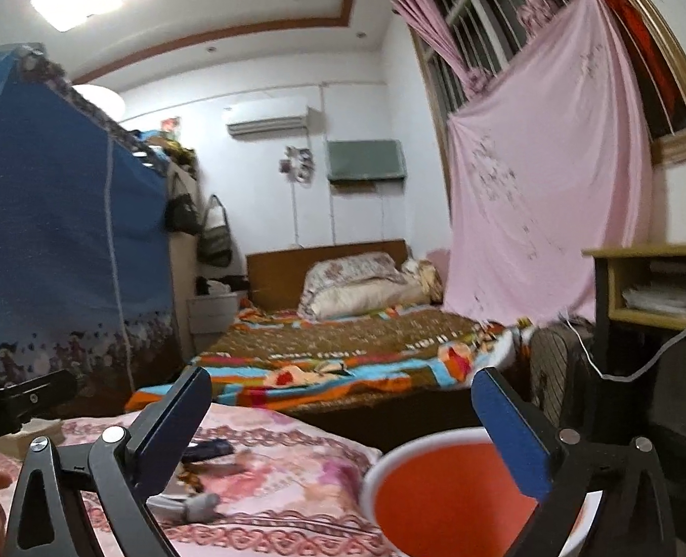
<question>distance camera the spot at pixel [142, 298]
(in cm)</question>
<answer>141.3 centimetres.</answer>
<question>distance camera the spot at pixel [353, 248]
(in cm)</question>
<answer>271.1 centimetres.</answer>
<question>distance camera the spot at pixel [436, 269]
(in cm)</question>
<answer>226.8 centimetres.</answer>
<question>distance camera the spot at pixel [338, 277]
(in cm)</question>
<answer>229.7 centimetres.</answer>
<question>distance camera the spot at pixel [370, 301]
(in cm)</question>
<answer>213.9 centimetres.</answer>
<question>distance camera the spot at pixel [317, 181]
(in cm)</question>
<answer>276.1 centimetres.</answer>
